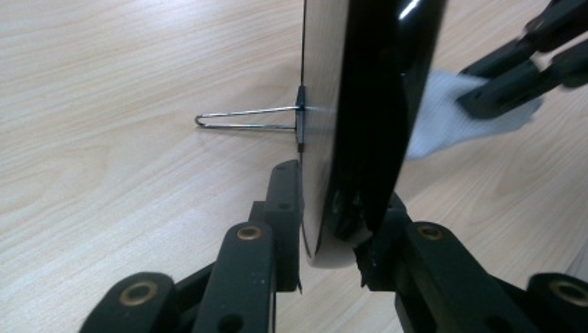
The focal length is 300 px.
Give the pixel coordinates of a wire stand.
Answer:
(250, 120)

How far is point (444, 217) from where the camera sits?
0.22 metres

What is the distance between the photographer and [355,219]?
64mm

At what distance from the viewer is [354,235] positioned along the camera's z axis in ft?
0.22

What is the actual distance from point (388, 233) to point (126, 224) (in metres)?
0.16

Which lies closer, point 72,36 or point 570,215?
point 72,36

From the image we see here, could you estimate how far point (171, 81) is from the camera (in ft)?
0.72

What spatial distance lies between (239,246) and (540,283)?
63mm

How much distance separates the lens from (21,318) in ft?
0.49

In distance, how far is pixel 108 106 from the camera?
0.666ft

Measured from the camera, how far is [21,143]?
18.2 centimetres

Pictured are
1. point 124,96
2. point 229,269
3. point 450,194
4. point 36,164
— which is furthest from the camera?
point 450,194

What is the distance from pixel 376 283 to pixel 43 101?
0.755ft

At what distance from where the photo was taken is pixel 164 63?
226 millimetres

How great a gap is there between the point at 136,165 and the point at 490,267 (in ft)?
0.83

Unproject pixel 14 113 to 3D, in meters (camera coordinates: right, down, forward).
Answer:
(-0.176, -0.034, 0.188)

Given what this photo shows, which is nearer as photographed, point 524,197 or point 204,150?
point 204,150

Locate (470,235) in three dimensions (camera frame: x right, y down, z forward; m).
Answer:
(0.131, 0.051, 0.222)
